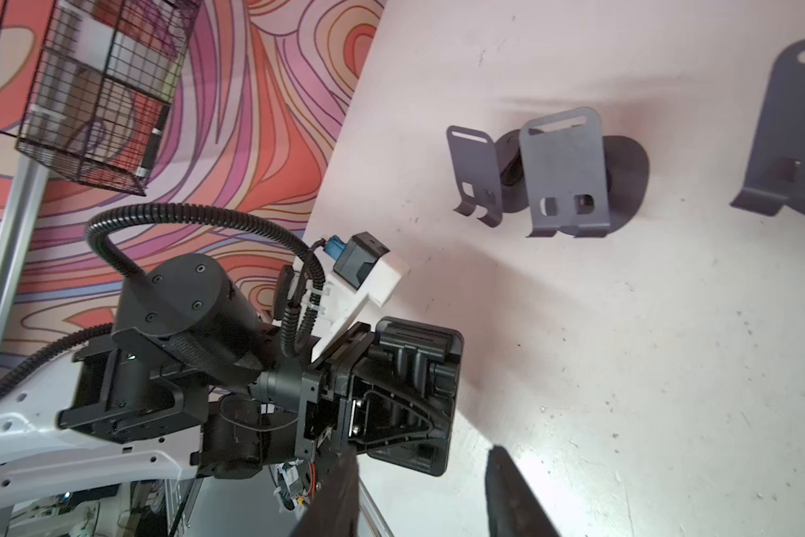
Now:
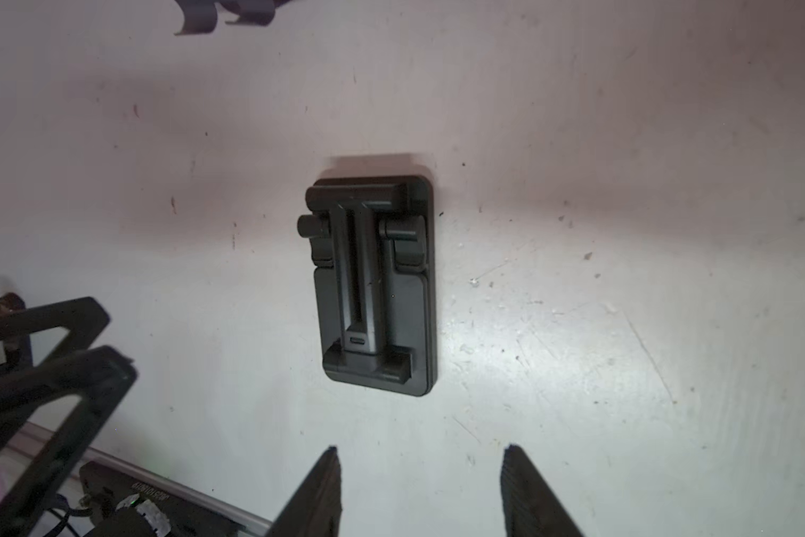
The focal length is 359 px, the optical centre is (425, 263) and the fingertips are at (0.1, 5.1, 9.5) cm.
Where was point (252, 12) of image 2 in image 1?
[490, 217]
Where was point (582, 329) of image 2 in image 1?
[595, 480]
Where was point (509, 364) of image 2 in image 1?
[542, 473]
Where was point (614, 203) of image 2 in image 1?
[642, 413]
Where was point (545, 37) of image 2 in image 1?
[634, 299]
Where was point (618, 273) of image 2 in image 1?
[629, 458]
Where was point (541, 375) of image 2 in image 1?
[559, 493]
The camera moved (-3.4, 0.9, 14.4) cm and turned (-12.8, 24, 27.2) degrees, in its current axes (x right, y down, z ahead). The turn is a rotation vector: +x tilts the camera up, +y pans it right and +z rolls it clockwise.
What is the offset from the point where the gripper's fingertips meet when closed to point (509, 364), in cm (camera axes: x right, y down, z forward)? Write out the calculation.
Same point in image 1: (542, 473)
Lens distortion: small, but non-square pixels can throw off triangulation
Estimated depth ≈ 19.5 cm
Right of the camera ≈ 4.5 cm
Down from the camera ≈ 5.1 cm
Offset = (right, down, depth) − fingertips = (4.5, 5.1, 19.5) − (0.1, 5.1, 9.5) = (4.4, 0.0, 10.0) cm
If I closed now, would that point be between the fingertips? no
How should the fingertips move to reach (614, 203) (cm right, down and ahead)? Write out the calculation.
Same point in image 1: (642, 413)
Lens distortion: small
Corrected for the turn = (642, 413) rotated by (12.8, -24, -27.2) degrees = (488, 251)
Shift in x = 488 − 614 = -126 px
Pixels from centre = 488 − 425 = 63 px
Depth = (focal length × move right − pixels from centre × move ahead) / shift = (359 × (-3.4) − 63 × 14.4) / (-126) = (-1220.6 − 907.2) / (-126) = -2127.8 / (-126) = 16.9 cm
Right of the camera ≈ 8.9 cm
Down from the camera ≈ -2.6 cm
Offset = (right, down, depth) − fingertips = (8.9, -2.6, 16.9) − (0.1, 5.1, 9.5) = (8.8, -7.7, 7.4) cm
If I closed now, would that point be between the fingertips? no
